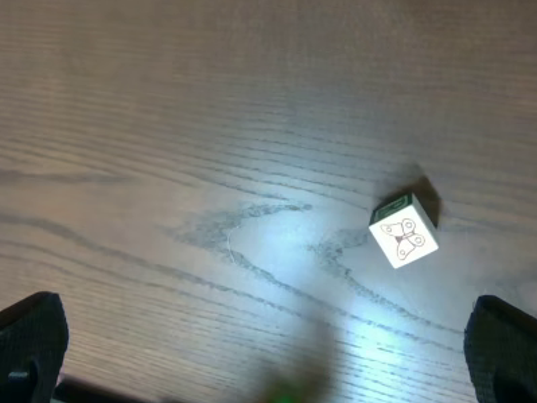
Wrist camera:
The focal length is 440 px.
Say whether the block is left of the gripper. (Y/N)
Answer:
N
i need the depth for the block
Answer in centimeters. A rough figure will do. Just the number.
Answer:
26
